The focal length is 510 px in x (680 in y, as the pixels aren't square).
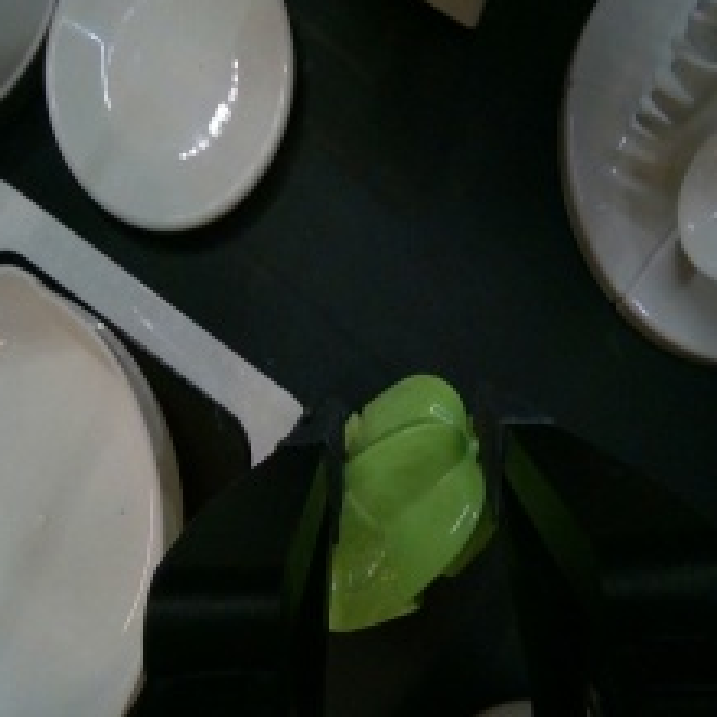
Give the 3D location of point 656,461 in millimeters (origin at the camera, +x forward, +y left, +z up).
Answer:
(193, -116, -30)

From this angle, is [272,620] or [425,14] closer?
[272,620]

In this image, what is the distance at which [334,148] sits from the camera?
21.2 cm

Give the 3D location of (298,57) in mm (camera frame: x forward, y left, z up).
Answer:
(217, 25, 96)

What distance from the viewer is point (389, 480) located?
13.9 cm

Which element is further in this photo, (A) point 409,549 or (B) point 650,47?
(B) point 650,47

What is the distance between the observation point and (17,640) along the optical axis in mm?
189

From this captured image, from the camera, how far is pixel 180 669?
0.071m

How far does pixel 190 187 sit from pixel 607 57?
0.552ft

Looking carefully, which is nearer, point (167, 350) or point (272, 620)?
point (272, 620)

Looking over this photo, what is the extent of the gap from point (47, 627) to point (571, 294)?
0.717ft

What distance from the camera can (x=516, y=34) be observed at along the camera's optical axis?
21.0cm

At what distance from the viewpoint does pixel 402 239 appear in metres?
0.207

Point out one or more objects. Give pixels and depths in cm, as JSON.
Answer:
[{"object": "white tray", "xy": [63, 431], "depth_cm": 19.3}, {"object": "white plate", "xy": [167, 73], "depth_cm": 21.5}, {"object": "black table", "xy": [418, 252], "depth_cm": 20.6}, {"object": "starfruit", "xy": [399, 503], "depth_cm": 13.8}]

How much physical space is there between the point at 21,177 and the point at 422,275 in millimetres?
172

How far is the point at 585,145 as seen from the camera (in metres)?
0.193

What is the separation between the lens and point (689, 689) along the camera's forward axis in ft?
0.213
